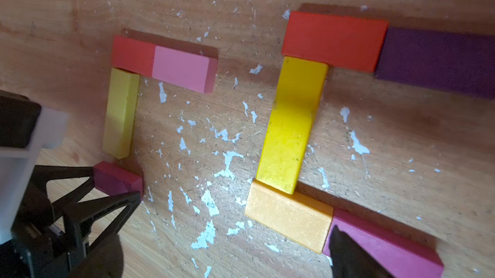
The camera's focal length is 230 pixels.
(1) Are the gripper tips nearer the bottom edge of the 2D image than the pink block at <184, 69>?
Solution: yes
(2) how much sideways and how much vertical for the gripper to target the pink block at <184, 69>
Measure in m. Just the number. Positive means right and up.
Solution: -0.039, 0.029
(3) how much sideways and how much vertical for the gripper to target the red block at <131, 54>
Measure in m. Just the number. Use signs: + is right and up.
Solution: -0.097, 0.033
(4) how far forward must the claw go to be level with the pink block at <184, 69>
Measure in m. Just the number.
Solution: 0.136
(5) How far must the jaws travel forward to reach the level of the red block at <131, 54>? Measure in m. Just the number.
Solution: 0.169
